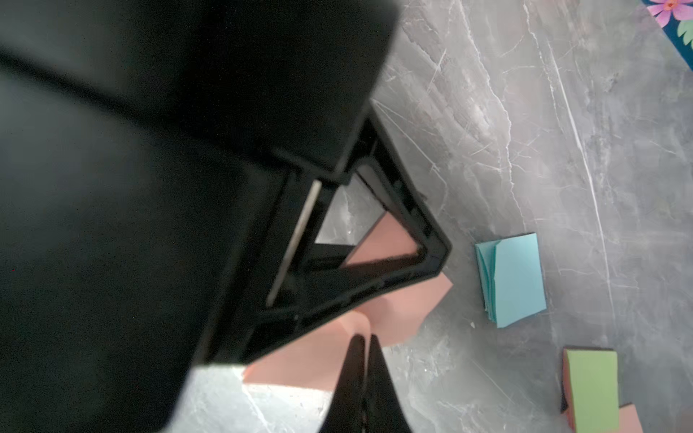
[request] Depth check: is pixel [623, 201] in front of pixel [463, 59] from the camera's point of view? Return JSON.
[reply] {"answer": false}
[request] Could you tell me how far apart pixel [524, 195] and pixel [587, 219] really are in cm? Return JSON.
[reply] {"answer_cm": 9.2}
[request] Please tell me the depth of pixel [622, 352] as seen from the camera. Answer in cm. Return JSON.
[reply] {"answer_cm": 27.9}
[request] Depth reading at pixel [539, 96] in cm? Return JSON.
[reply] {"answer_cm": 27.1}
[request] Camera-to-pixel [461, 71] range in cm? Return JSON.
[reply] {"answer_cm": 24.9}
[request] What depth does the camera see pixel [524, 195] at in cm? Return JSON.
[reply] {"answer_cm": 25.8}
